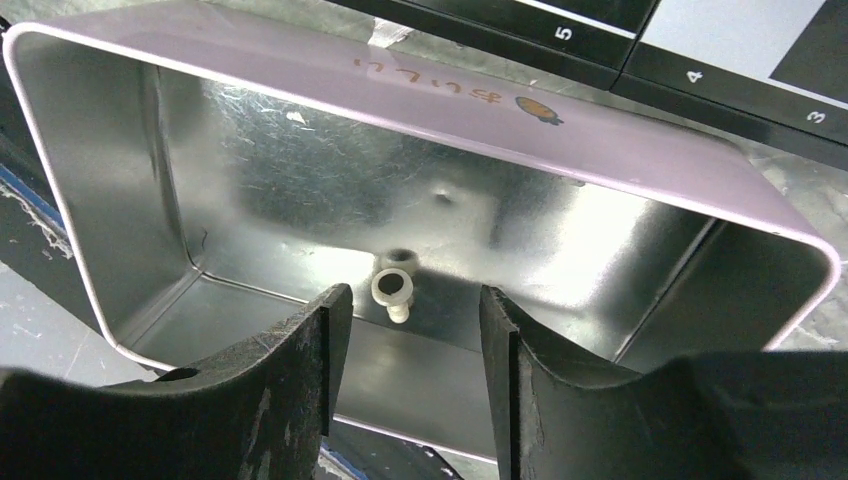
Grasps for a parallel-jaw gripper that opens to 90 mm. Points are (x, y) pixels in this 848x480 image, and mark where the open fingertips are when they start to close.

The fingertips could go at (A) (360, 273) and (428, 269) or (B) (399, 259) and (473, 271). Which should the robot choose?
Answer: A

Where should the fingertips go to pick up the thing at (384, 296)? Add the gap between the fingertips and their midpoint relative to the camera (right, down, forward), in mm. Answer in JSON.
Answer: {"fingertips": [[361, 272], [431, 282]], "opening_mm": 29, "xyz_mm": [-14, 16, 172]}

